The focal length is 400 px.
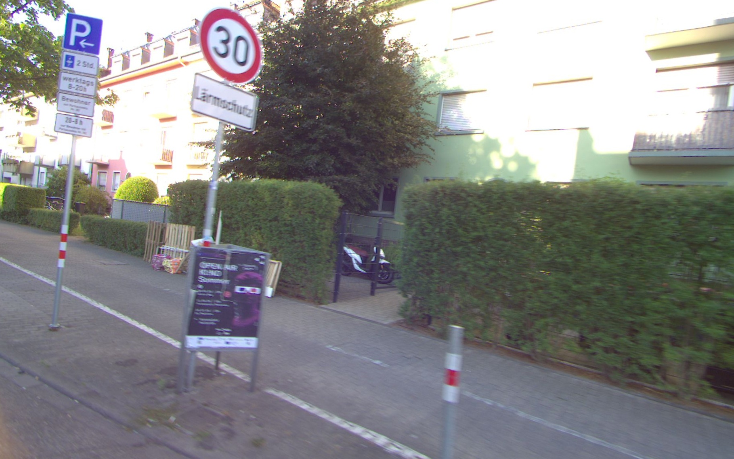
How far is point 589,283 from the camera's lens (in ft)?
16.6

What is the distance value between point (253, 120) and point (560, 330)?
4.56 m

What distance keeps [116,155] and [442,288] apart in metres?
31.8

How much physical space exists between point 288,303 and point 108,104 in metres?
10.2

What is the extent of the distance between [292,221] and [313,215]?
48 centimetres

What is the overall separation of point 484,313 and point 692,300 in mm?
2454

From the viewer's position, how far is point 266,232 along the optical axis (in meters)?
8.45

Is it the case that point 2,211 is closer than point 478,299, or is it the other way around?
point 478,299

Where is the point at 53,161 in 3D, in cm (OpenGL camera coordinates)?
(-2986, 625, -3782)

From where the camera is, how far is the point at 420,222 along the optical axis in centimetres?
644

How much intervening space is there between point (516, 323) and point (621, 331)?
124 centimetres

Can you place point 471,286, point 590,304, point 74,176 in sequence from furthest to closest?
point 74,176 → point 471,286 → point 590,304

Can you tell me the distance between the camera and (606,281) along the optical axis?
16.1ft

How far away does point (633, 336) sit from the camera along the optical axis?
5168 mm

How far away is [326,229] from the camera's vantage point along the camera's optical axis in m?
7.77

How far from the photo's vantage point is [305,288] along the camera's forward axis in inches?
324

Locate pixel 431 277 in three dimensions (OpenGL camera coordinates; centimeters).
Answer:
(105, -76, -648)

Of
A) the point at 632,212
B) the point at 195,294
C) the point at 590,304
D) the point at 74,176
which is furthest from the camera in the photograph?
the point at 74,176

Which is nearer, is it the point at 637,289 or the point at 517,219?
the point at 637,289

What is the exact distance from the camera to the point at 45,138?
3760 cm

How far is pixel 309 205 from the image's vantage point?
764 centimetres

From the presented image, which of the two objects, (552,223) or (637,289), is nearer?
(637,289)

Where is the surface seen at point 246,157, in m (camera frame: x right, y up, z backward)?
(-3.72, 2.11, -12.27)
